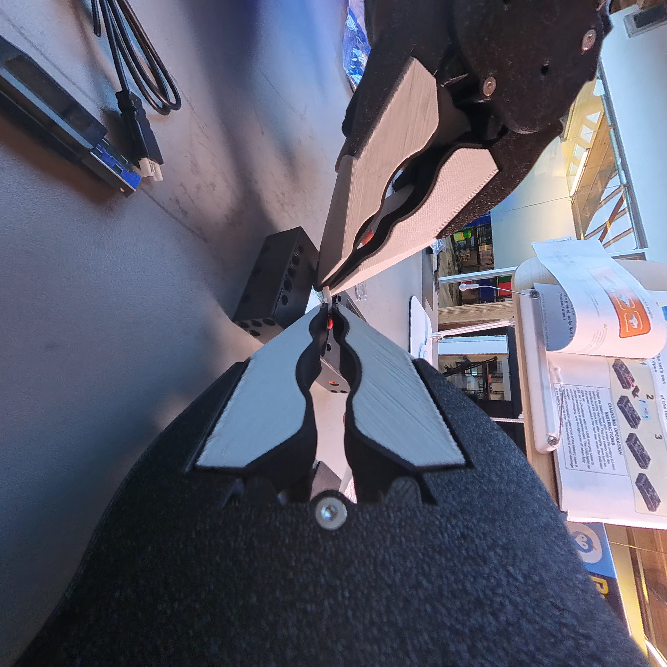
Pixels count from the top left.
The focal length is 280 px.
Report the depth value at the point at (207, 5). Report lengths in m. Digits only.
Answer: 0.130
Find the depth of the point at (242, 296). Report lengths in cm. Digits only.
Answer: 13.8
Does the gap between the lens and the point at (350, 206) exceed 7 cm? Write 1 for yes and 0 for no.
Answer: 1
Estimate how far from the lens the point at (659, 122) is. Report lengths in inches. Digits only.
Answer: 126.0
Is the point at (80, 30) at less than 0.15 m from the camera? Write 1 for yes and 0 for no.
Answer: 1
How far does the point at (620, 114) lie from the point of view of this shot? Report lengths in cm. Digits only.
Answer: 341.1
